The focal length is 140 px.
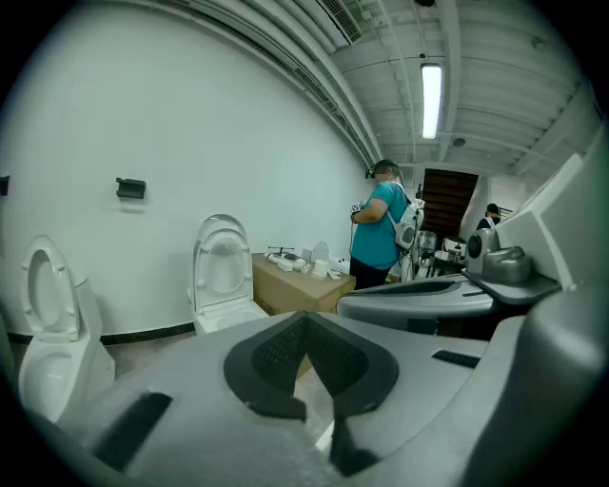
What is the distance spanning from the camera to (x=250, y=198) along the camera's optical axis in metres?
1.15

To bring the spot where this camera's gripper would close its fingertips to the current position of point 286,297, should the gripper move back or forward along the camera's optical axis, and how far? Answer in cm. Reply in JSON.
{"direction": "forward", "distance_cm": 68.0}

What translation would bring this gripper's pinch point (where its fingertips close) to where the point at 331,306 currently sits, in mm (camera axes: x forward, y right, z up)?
(667, 147, -324)

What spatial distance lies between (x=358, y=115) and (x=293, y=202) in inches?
58.67

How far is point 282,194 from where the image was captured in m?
1.41

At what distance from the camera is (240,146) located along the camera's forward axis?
984 millimetres

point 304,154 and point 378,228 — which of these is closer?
point 378,228

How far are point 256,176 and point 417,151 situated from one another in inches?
115.67

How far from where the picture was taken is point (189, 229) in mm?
836

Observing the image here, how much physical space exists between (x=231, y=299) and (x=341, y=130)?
2.79 meters

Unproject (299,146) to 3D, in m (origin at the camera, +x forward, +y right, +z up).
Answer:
(1.459, -0.060, 1.068)

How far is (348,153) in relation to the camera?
236.1 cm

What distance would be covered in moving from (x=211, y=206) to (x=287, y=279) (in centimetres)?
75.2

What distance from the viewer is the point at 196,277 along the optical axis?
0.64 metres

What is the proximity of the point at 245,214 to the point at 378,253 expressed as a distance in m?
1.10

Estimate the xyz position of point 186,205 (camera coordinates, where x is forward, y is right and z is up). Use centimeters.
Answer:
(79.1, -79.2, 23.7)

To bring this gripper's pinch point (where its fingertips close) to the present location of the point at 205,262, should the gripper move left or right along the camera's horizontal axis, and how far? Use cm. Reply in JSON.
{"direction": "left", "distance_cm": 53.4}

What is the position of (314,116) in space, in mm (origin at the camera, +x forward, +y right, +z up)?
(1542, 130, 1642)

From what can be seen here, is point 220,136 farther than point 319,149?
No

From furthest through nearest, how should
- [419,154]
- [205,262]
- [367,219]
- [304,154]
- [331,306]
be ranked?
[419,154], [304,154], [367,219], [331,306], [205,262]

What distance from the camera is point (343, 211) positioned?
2.50 meters

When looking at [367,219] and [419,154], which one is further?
[419,154]

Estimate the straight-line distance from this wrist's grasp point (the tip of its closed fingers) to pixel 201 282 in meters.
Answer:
0.80

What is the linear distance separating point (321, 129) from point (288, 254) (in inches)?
68.19

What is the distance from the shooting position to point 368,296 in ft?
0.28

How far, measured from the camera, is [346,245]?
2.85 meters

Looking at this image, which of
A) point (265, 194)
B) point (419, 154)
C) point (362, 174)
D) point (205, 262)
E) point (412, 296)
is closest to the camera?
point (412, 296)
